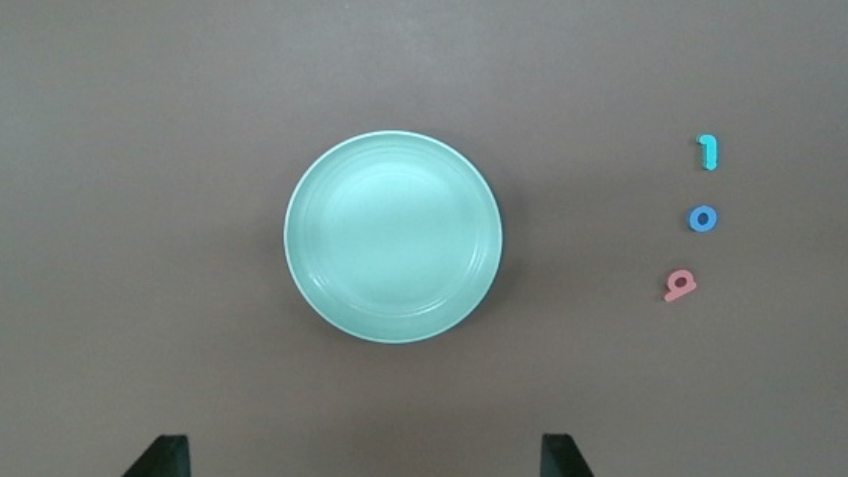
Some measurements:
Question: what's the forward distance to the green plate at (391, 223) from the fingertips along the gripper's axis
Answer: Estimated 0.40 metres.

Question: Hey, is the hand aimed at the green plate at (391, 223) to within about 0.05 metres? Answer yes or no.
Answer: Yes

